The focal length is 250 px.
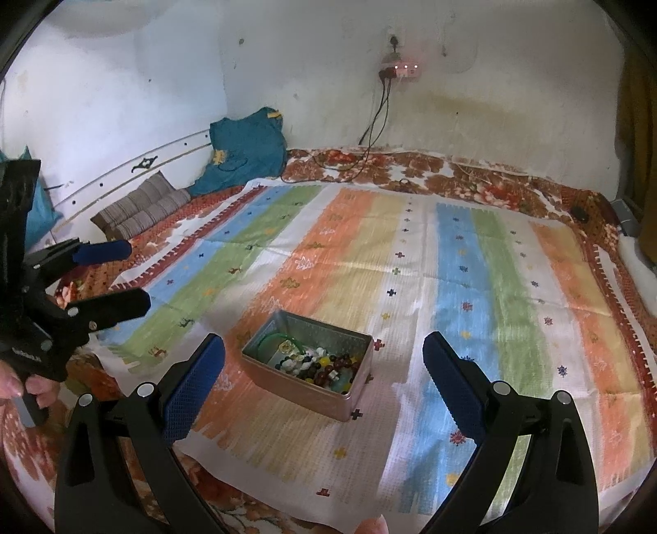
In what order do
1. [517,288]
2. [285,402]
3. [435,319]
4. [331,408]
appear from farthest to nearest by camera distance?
[517,288] → [435,319] → [285,402] → [331,408]

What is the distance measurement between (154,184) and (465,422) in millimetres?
1174

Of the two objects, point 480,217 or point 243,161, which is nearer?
point 480,217

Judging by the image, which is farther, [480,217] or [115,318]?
[480,217]

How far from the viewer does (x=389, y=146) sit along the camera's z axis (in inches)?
40.48

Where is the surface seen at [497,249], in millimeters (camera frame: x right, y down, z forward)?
(429, -50, 533)

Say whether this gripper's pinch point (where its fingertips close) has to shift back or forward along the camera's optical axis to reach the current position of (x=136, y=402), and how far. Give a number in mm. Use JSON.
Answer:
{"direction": "back", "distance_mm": 74}

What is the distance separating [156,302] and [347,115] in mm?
1067

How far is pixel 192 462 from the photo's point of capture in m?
0.201

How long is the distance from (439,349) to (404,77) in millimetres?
1126

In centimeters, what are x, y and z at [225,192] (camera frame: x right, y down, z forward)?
(-41.8, -31.2, 94.0)

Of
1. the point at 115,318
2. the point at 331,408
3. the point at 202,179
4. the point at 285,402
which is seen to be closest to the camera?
the point at 115,318

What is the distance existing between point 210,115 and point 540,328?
5.301 ft

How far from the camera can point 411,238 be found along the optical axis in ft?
1.913

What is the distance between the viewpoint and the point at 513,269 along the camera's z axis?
468 mm

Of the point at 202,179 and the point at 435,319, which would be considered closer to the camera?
the point at 435,319

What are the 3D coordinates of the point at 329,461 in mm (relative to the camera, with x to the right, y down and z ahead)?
(1, 213, 221)

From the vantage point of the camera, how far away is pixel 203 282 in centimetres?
49.7

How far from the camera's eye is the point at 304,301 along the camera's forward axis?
1.462 feet

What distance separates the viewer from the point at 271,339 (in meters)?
0.338

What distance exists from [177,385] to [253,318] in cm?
35.3

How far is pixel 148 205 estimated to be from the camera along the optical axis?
0.776m

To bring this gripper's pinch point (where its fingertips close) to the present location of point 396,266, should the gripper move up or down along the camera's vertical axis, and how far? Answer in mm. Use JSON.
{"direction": "up", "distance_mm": 42}

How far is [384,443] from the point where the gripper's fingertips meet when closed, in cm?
20.5

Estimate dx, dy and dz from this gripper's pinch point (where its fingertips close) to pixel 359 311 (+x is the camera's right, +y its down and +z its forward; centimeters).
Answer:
(5.1, 3.5, 28.8)

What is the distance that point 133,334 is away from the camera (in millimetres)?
367

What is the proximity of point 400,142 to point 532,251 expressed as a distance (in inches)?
29.17
